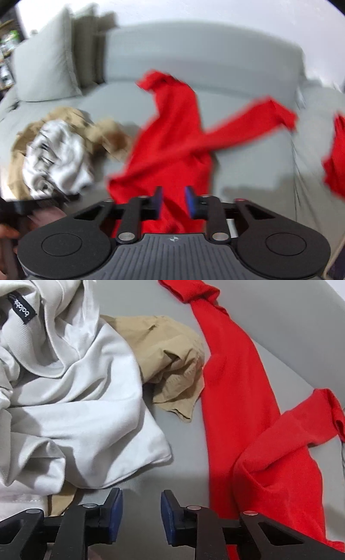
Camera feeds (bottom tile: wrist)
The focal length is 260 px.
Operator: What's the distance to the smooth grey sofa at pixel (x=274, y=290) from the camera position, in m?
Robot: approx. 0.528 m
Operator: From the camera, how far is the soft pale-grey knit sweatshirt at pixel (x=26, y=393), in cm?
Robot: approx. 15.8 cm
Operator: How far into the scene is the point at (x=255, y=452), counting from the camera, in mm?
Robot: approx. 277 mm
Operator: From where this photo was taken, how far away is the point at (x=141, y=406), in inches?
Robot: approx. 8.3 in
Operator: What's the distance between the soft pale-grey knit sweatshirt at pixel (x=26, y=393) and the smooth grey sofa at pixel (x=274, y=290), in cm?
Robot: approx. 58.0 cm
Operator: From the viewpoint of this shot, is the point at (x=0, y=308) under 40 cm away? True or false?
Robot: true
